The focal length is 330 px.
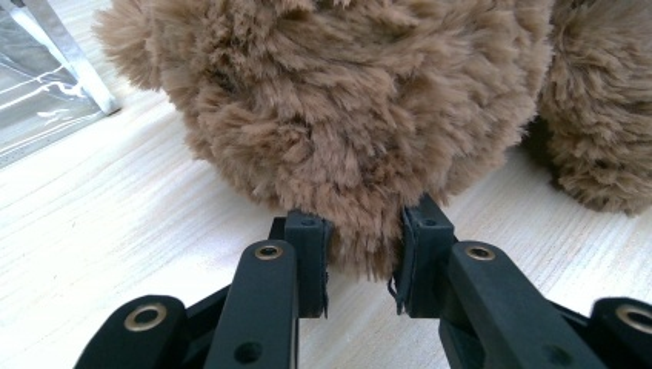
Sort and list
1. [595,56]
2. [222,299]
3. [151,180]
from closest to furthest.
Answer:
[222,299], [595,56], [151,180]

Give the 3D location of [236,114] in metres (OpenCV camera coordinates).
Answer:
(-0.023, -0.018, 0.085)

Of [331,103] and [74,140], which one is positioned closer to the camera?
[331,103]

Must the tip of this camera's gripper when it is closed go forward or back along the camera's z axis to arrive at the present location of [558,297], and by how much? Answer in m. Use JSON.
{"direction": "forward", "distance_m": 0.023}

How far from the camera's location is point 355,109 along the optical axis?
82 millimetres

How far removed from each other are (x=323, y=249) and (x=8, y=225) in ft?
0.58

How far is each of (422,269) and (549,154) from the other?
0.14 meters

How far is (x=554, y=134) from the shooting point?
0.555 ft

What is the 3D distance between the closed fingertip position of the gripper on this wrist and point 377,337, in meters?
0.06

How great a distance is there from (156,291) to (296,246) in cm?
9.5

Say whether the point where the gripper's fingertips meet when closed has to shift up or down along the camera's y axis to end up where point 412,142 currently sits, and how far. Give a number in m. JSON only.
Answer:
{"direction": "up", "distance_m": 0.018}

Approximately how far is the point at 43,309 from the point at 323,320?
11.8cm

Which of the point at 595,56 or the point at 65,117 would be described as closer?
the point at 595,56

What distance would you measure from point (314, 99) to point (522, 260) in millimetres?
123

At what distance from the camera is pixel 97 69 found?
24.5cm

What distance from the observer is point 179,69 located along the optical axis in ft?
0.29

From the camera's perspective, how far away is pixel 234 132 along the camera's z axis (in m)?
0.09

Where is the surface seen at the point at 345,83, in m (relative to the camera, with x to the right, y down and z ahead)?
(0.005, -0.024, 0.080)

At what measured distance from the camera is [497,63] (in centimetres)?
8.3

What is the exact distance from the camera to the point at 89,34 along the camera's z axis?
0.28m

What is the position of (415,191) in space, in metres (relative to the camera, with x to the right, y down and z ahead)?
(0.024, 0.002, 0.089)

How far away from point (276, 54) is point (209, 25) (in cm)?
1.8

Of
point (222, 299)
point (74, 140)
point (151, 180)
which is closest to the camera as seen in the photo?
point (222, 299)

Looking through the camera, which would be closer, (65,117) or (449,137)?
(449,137)

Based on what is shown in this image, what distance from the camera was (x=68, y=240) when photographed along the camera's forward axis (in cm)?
15.9

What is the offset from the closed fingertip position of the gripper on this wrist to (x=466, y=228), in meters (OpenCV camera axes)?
(0.057, 0.013, 0.043)

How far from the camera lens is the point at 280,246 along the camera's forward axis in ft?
0.25
